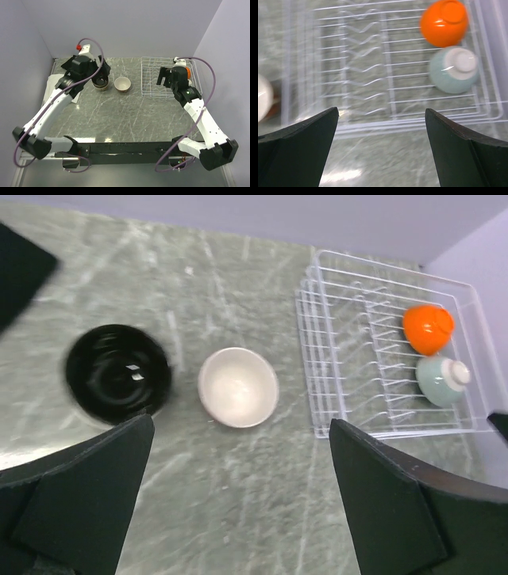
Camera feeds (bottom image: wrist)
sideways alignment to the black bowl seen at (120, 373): Left: 15.5 centimeters.
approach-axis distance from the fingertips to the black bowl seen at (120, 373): 16.5 centimeters.
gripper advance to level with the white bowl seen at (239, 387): 22.7 centimeters.
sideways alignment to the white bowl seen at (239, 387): Left: 1.8 centimeters.
